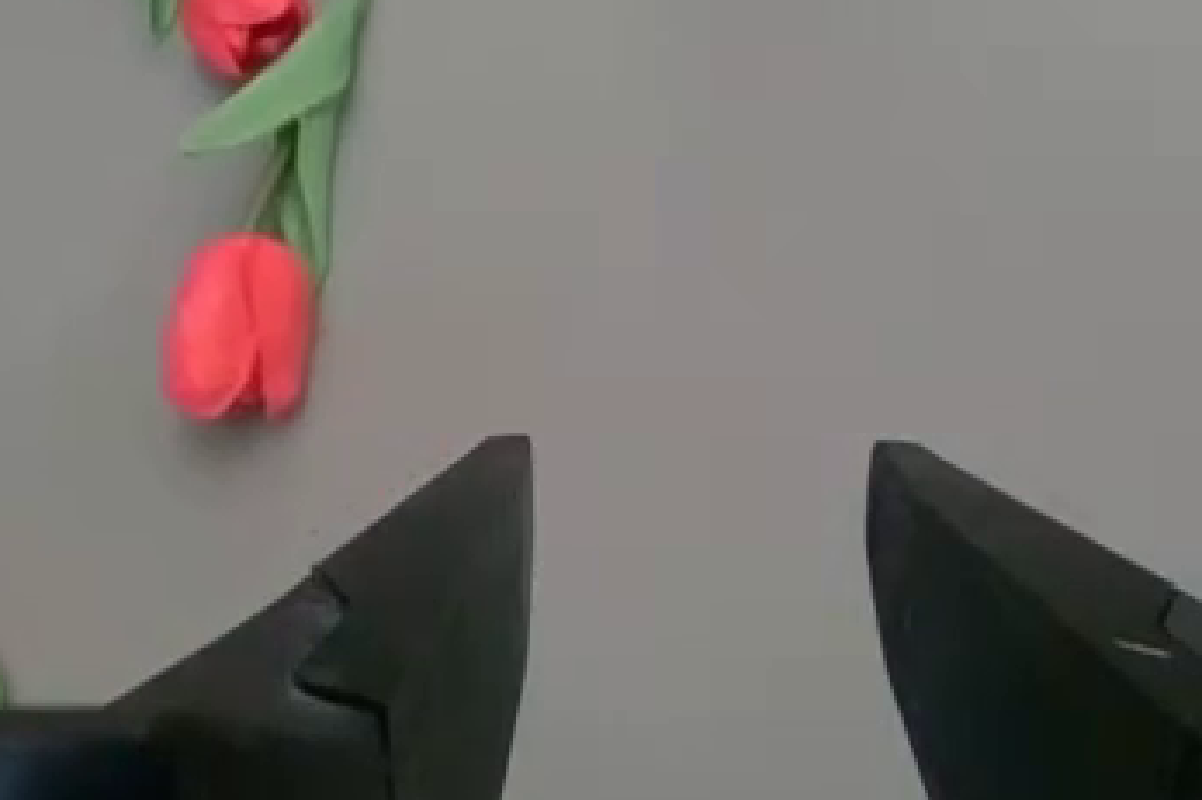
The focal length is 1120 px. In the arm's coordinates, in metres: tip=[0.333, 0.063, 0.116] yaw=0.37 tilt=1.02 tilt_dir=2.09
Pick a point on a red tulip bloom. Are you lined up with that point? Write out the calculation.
Red tulip bloom: at (247, 8)
Going straight down, the gripper lands at: (811, 769)
Gap right in the picture: about -0.134 m
Gap up in the picture: about 0.202 m
Picture right, in the arm's axes = (cos(yaw), sin(yaw)) = (cos(0.37), sin(0.37)) = (0.932, 0.362)
Picture up, in the arm's axes = (-sin(yaw), cos(yaw)) = (-0.362, 0.932)
Move = gap right * picture right + gap up * picture up = -0.134 * (0.932, 0.362) + 0.202 * (-0.362, 0.932) = (-0.198, 0.140) m
Target = tip + move = (0.333, 0.063) + (-0.198, 0.140) = (0.135, 0.203) m
Length of the move = sqrt((-0.198)^2 + 0.140^2) = 0.242 m
Lined up (within 0.02 m)? 0.242 >= 0.02, so no
